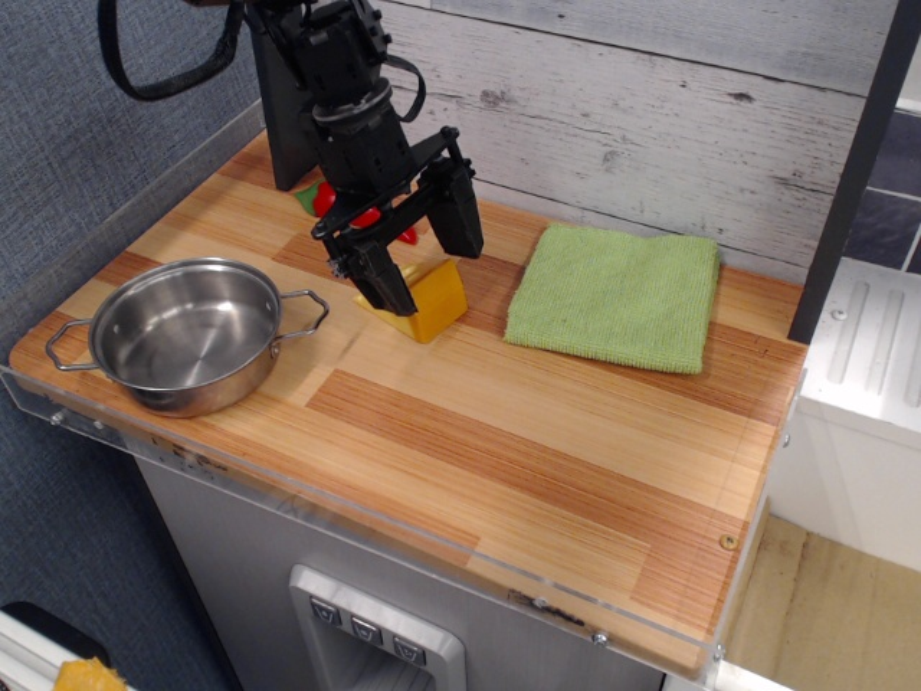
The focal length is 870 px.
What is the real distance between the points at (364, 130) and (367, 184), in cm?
2.9
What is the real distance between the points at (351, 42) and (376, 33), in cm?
1.7
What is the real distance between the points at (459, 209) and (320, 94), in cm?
9.9
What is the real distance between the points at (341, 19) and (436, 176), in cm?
9.9
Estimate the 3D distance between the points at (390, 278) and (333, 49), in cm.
11.3
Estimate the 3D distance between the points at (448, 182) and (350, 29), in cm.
9.7
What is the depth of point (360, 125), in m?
0.415
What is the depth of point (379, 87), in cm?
41.8
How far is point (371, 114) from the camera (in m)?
0.419
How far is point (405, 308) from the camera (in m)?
0.457
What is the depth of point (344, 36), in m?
0.394
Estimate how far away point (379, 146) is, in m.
0.425
